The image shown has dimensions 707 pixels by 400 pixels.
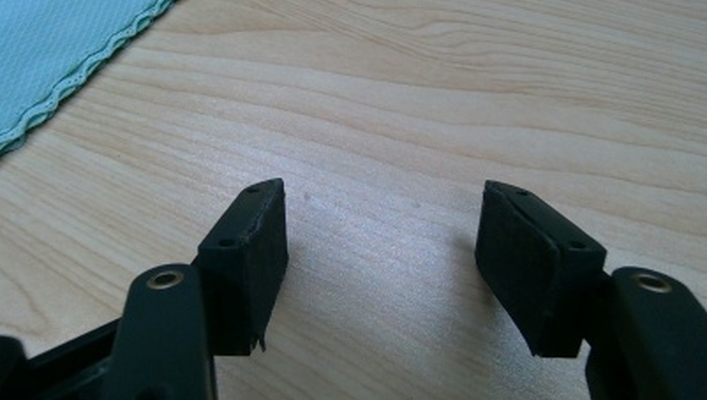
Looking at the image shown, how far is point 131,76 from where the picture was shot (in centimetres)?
14.1

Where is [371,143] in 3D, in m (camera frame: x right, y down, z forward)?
(0.006, -0.019, 0.126)

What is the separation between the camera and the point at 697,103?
137 millimetres

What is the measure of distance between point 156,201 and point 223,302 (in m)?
0.059

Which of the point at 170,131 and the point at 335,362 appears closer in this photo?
the point at 335,362

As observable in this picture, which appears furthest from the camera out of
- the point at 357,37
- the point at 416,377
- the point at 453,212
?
the point at 357,37

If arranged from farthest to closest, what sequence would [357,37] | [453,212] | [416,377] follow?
[357,37]
[453,212]
[416,377]

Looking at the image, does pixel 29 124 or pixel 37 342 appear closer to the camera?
pixel 37 342

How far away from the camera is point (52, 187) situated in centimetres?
11.8

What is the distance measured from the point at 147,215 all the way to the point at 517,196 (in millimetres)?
101

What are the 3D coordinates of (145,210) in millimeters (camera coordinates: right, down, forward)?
(-62, 3, 114)

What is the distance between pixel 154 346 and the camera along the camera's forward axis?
0.053 metres

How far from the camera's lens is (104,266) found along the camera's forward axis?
0.105 metres

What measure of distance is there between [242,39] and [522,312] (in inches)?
5.46

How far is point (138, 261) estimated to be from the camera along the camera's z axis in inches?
4.18

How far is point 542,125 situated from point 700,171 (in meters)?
0.050

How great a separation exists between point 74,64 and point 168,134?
5.0 centimetres

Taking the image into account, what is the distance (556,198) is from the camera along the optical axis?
0.117 m

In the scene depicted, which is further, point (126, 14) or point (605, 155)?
point (126, 14)

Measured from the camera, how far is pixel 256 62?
145 mm

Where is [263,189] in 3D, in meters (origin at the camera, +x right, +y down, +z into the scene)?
(-0.021, -0.003, 0.091)

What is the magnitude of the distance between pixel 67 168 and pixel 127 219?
3.1cm

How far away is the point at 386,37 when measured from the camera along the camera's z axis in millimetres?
153
